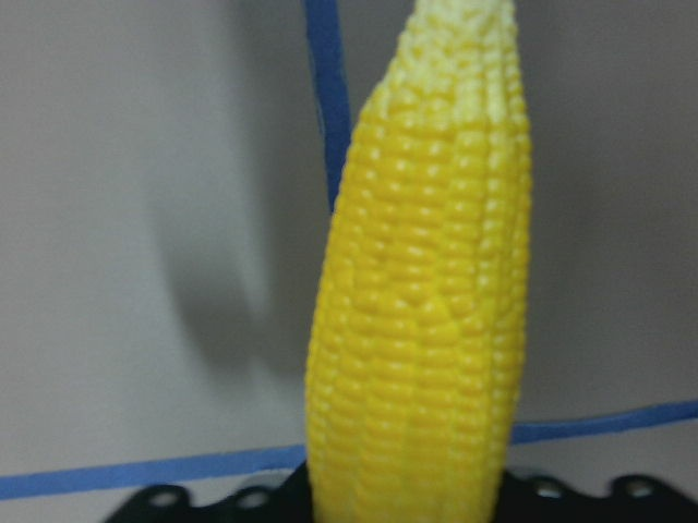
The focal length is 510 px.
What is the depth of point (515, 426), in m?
0.181
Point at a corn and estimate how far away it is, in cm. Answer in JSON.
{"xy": [416, 360], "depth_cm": 10.8}
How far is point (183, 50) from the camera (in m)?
0.151
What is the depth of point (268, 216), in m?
0.164
